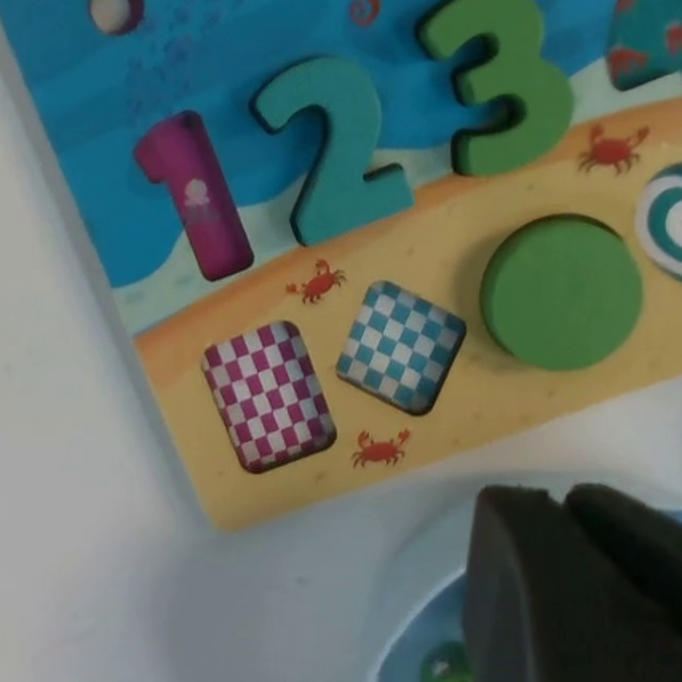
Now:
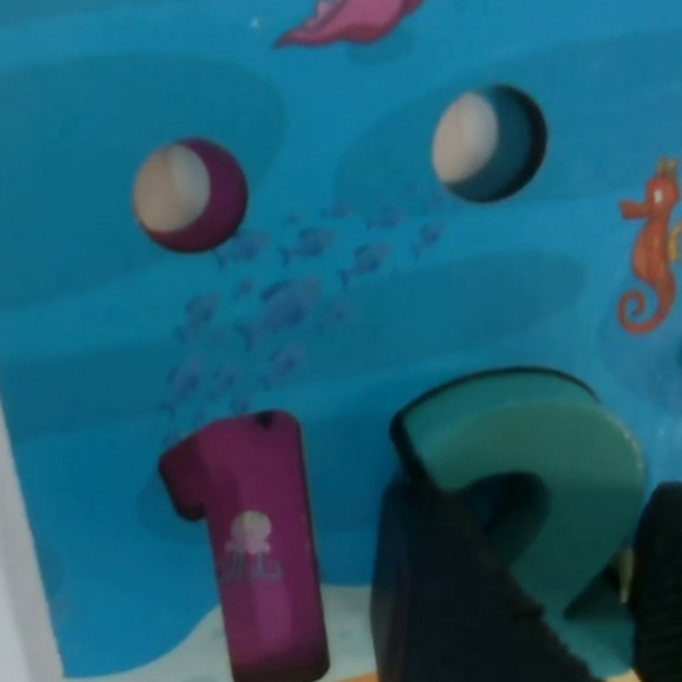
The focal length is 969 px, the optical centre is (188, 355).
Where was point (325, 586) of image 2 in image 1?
[240, 209]
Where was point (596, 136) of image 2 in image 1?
out of view
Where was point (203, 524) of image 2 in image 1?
[164, 185]
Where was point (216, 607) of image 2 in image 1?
[183, 231]
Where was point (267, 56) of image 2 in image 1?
out of view
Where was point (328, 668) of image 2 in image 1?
[254, 258]
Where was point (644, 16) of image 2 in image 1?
out of view
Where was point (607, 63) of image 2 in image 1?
out of view
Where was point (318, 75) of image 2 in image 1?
out of view
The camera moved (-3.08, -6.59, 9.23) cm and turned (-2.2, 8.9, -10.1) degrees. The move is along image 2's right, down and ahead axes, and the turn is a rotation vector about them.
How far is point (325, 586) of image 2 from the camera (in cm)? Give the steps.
Match in image 1: (240, 209)
Lens distortion: small
Corrected for the turn = (240, 209) rotated by (2.2, -8.9, 10.1) degrees = (118, 169)
Shift in y = 169 - 586 = -417 px
Pixels from centre = 169 - 355 = -186 px
Depth = (focal length × move down - pixels from centre × move ahead) / shift = (969 × (-6.59) - (-186) × 9.23) / (-417) = (-6385.71 - (-1716.78)) / (-417) = -4668.93 / (-417) = 11.2 cm
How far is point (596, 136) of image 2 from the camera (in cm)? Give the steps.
Match in image 1: out of view, so can't triangulate
Depth by eye ≈ 9.5 cm
